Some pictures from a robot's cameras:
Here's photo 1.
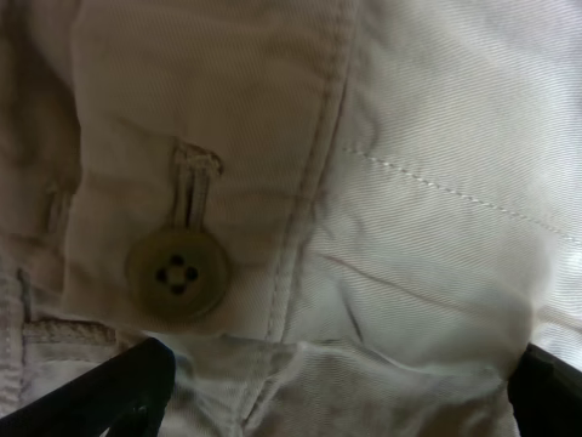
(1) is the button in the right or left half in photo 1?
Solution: left
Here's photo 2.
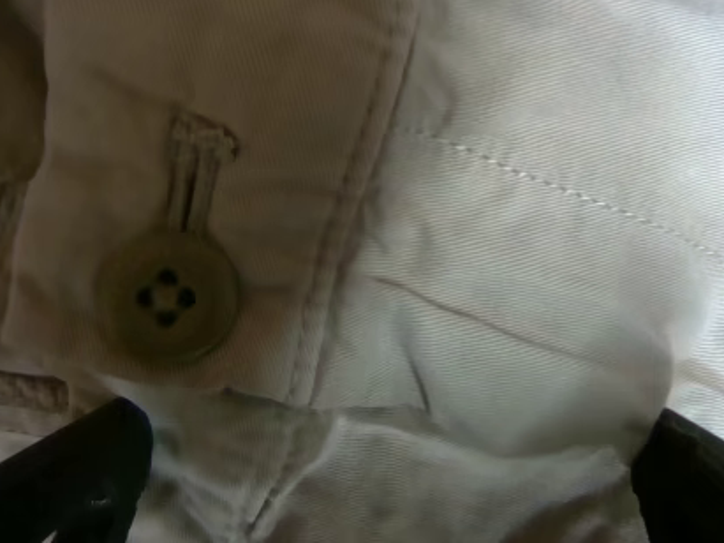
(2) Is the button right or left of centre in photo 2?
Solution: left
